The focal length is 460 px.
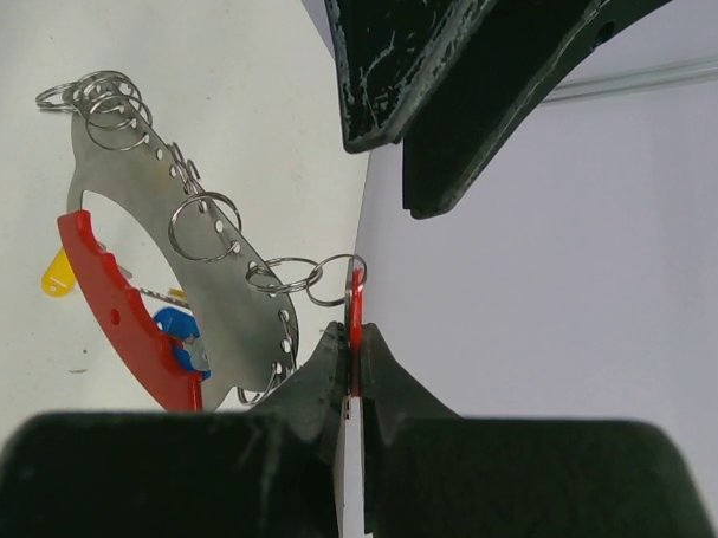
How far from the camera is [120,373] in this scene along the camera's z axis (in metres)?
0.408

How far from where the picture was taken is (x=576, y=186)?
2.613ft

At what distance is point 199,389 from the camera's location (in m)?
0.163

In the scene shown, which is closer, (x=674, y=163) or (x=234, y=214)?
(x=234, y=214)

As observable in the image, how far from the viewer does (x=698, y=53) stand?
780 mm

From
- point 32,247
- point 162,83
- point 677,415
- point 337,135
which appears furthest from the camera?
point 337,135

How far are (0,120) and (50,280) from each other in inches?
4.69

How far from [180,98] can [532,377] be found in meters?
0.611

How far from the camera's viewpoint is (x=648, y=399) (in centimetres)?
63.2

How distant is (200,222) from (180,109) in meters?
0.388

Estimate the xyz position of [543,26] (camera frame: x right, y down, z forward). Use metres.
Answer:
(0.054, -0.071, 0.134)

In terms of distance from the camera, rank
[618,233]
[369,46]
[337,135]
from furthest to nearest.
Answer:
[337,135] → [618,233] → [369,46]

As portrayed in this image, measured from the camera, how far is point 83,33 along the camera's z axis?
386 mm

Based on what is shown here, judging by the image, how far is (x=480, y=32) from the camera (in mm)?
142

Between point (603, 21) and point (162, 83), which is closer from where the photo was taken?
point (603, 21)

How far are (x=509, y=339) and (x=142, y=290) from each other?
550 millimetres

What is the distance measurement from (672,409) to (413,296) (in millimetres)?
418

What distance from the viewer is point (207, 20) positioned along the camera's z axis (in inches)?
20.75

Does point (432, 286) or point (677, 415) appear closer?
point (677, 415)

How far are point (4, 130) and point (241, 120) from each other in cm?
28.8

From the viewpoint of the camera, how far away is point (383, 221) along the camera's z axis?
92.1cm

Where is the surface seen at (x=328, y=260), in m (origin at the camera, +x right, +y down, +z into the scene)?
(-0.051, -0.013, 0.760)

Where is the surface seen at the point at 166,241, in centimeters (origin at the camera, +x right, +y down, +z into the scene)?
(-6.7, -0.9, 15.9)
